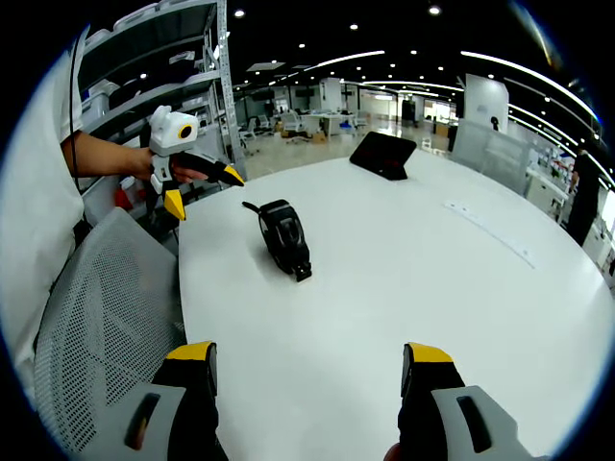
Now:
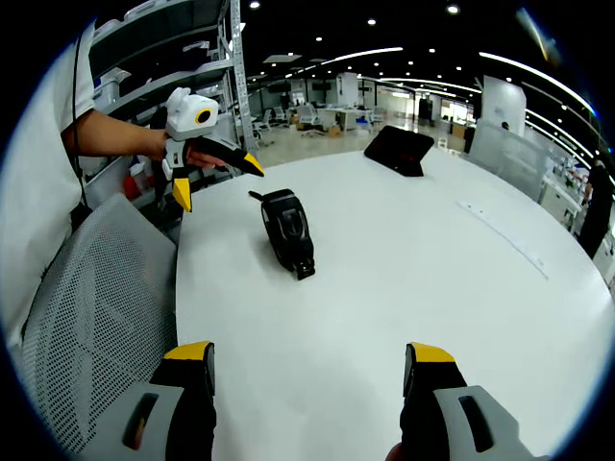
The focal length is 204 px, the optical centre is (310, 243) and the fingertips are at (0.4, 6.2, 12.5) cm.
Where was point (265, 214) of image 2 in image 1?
[264, 224]
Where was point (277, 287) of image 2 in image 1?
[276, 291]
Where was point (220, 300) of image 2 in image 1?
[225, 304]
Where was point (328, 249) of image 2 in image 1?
[323, 253]
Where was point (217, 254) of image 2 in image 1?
[216, 261]
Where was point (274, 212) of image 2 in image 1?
[272, 222]
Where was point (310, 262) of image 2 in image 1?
[307, 265]
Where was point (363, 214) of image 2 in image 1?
[353, 219]
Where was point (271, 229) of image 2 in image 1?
[269, 236]
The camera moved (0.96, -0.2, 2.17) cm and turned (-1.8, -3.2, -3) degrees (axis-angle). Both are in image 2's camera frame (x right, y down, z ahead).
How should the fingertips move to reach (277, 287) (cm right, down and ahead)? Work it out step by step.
Same point in image 1: (276, 291)
Lens distortion: small
With the camera's turn undone = (276, 291) rotated by (1.8, 3.2, 3) degrees = (286, 282)
Shift in x = 286 - 277 = 9 px, too small to triangulate
Depth by eye ≈ 23.4 cm
Right of the camera ≈ -3.9 cm
Down from the camera ≈ 5.2 cm
Offset = (right, down, depth) - fingertips = (-3.9, 5.2, 23.4) - (0.4, 6.2, 12.5) = (-4.3, -1.0, 10.9) cm
If I closed now, would that point be between the fingertips? no
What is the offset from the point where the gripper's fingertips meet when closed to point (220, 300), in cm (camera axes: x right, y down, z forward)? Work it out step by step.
Same point in image 1: (225, 304)
Lens distortion: small
With the camera's turn undone = (225, 304) rotated by (1.8, 3.2, 3) degrees = (236, 292)
Shift in x = 236 - 220 = 16 px
Pixels from centre = 236 - 310 = -74 px
Depth = (focal length × move right - pixels from centre × move ahead) / shift = (204 × 0.96 - (-74) × 2.17) / 16 = (195.84 - (-160.58)) / 16 = 356.42 / 16 = 22.3 cm
Right of the camera ≈ -10.8 cm
Down from the camera ≈ 6.9 cm
Offset = (right, down, depth) - fingertips = (-10.8, 6.9, 22.3) - (0.4, 6.2, 12.5) = (-11.2, 0.7, 9.8) cm
If I closed now, would that point be between the fingertips? no
